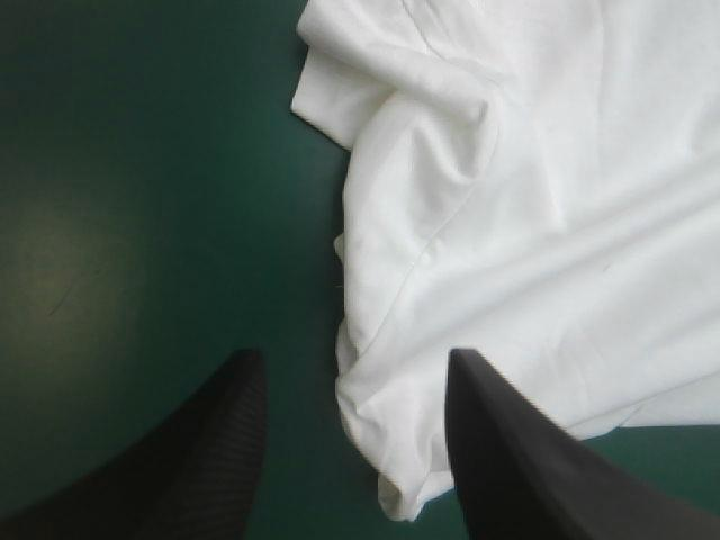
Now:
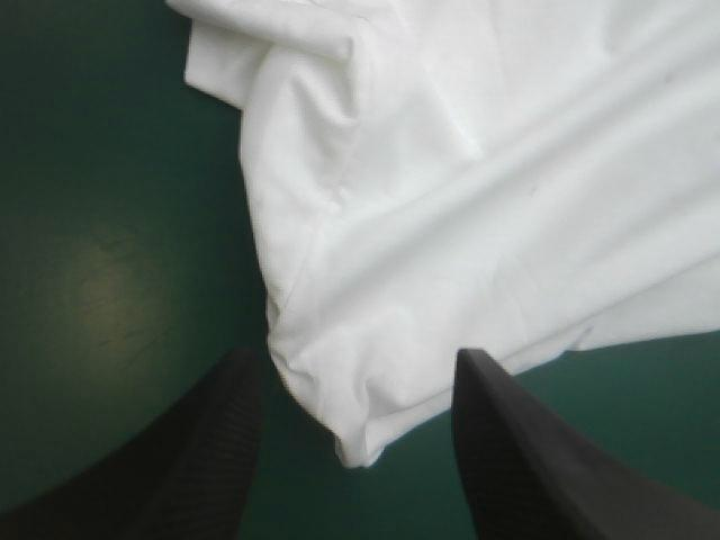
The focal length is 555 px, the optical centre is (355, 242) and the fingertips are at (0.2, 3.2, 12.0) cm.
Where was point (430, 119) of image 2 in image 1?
[532, 188]
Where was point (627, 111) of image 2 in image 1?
[703, 209]
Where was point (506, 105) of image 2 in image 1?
[596, 183]
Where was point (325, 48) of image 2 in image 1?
[457, 107]
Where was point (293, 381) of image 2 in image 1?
[357, 429]
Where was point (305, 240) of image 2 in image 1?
[395, 286]
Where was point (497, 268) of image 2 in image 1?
[563, 339]
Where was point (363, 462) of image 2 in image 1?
[410, 517]
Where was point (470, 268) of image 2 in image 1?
[539, 335]
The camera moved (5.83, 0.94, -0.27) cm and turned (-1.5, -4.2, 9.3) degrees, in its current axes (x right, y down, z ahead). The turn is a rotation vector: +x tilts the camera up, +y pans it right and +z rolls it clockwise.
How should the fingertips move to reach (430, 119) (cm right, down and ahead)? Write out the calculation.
In image 1: (532, 188)
Lens distortion: small
Without the rotation = (532, 188) rotated by (1.5, 4.2, -9.3) degrees = (566, 140)
Disparity in x = 566 - 430 = 136 px
Pixels from centre = 566 - 355 = 211 px
Depth = (focal length * move right - pixels from centre * move ahead) / disparity = (555 * 5.83 - 211 * (-0.27)) / 136 = (3235.65 - (-56.97)) / 136 = 3292.62 / 136 = 24.2 cm
Right of the camera = (x - centre x) * depth / focal length = (430 - 355) * 24.2 / 555 = 3.3 cm
Down from the camera = (y - centre y) * depth / focal length = (119 - 242) * 24.2 / 555 = -5.4 cm
Offset = (right, down, depth) - fingertips = (3.3, -5.4, 24.2) - (0.2, 3.2, 12.0) = (3.1, -8.6, 12.2) cm
Between the fingers? no
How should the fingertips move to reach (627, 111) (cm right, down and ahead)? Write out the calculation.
In image 1: (703, 209)
Lens distortion: small
Without the rotation = (703, 209) rotated by (1.5, 4.2, -9.3) degrees = (752, 130)
Disparity in x = 752 - 627 = 125 px
Pixels from centre = 752 - 355 = 397 px
Depth = (focal length * move right - pixels from centre * move ahead) / disparity = (555 * 5.83 - 397 * (-0.27)) / 125 = (3235.65 - (-107.19)) / 125 = 3342.84 / 125 = 26.7 cm
Right of the camera: about 13.0 cm
Down from the camera: about -6.2 cm
Offset = (right, down, depth) - fingertips = (13.0, -6.2, 26.7) - (0.2, 3.2, 12.0) = (12.8, -9.4, 14.7) cm
Between the fingers? no
